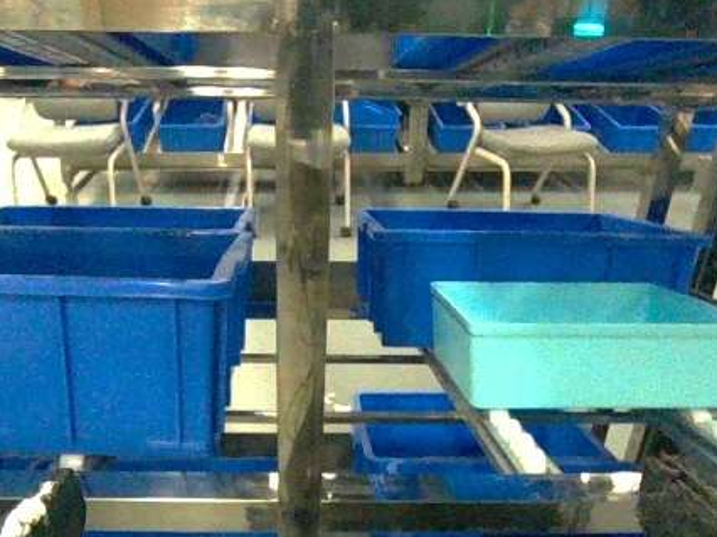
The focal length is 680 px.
Estimate how far the spot at (x=34, y=221) lies from the spot at (x=318, y=37) in the physical scene. (Unit: millimetres) -> 974
Estimate how far the spot at (x=295, y=7) lies from the spot at (x=302, y=258) in the physical scene. (Unit: millimetres) -> 167
Estimate how far the spot at (x=455, y=344) lies from the spot at (x=22, y=349) in the physical scene. (Unit: millimetres) -> 485
Camera distance of the spot at (x=482, y=350)? (Unit: millimetres) -> 751
